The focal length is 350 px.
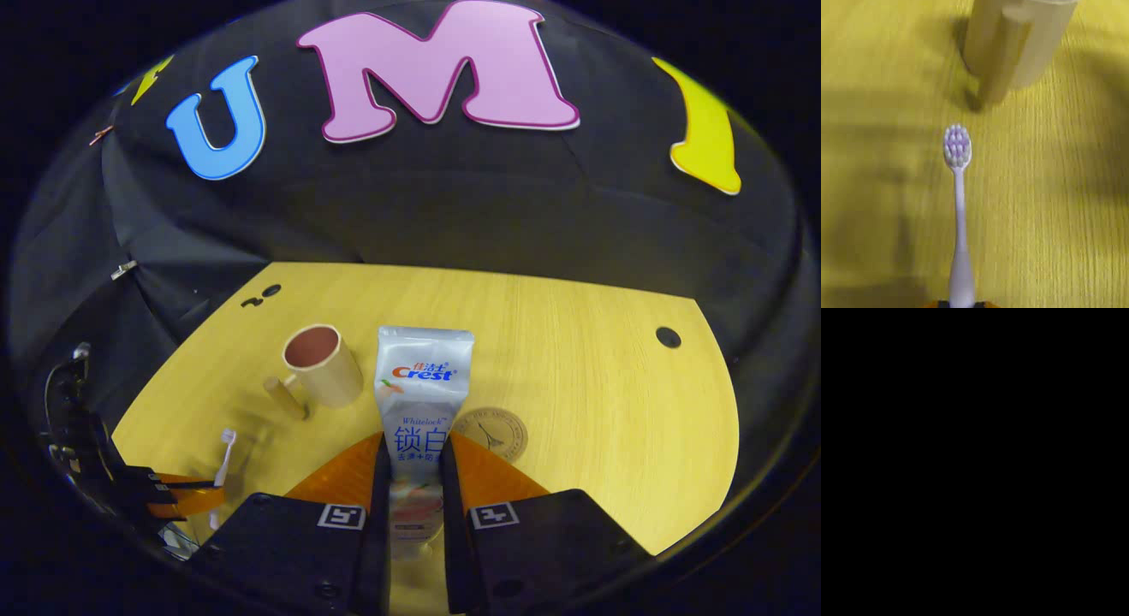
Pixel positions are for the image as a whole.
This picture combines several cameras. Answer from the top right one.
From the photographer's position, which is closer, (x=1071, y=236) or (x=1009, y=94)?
(x=1071, y=236)

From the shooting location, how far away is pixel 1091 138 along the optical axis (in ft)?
0.883

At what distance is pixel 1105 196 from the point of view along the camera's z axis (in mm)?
239

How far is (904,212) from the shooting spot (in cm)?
20.5

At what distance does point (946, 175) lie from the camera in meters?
0.226

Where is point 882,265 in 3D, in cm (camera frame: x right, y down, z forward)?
(-5.3, 7.3, 18.2)

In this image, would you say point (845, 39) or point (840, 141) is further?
point (845, 39)

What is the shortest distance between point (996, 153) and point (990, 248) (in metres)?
0.079

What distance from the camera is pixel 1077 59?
0.331 m

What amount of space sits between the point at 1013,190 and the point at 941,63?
0.473ft

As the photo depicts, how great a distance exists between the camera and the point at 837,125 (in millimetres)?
233

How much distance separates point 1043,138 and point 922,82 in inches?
4.32

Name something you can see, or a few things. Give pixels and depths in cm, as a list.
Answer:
- toothbrush [962, 281]: 13.6 cm

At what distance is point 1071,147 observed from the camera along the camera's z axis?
260mm

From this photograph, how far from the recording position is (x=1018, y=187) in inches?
9.05

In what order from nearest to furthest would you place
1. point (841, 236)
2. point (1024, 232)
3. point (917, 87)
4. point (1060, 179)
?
point (841, 236) → point (1024, 232) → point (1060, 179) → point (917, 87)

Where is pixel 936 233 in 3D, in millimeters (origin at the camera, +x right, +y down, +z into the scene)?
(-23, 55, 201)

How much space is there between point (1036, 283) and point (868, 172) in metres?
0.133
